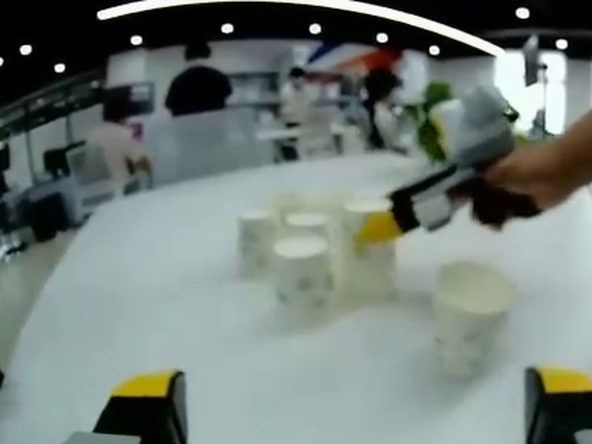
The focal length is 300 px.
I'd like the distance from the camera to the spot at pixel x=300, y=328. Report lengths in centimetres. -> around 29.1 cm
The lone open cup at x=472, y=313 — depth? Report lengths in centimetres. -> around 16.5 cm
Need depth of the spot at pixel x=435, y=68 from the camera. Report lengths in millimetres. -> around 5481 mm
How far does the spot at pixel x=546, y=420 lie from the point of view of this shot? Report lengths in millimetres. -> around 50 mm
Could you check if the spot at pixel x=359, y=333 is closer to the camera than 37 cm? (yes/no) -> yes
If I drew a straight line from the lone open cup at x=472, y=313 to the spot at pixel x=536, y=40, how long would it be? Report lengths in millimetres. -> around 2239 mm
